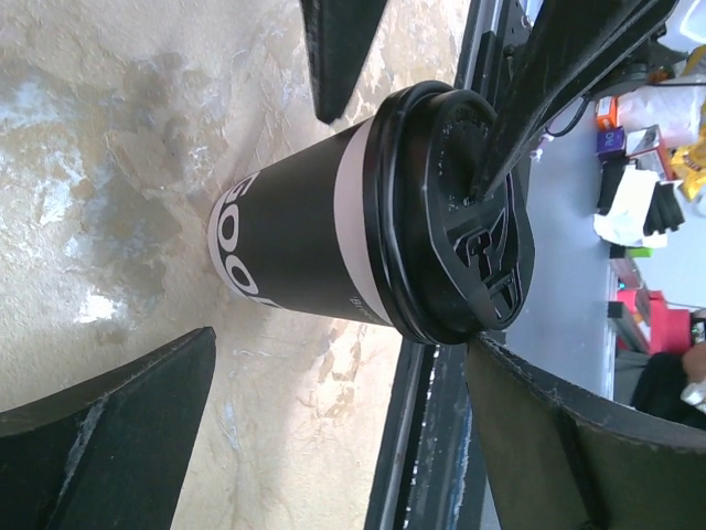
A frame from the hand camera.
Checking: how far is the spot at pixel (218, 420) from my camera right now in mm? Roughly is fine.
196 millimeters
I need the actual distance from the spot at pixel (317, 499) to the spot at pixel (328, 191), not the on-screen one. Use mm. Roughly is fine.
187 millimeters
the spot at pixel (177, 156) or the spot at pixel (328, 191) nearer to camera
the spot at pixel (328, 191)
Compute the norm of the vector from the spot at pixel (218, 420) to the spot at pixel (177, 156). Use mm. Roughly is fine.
119 millimeters
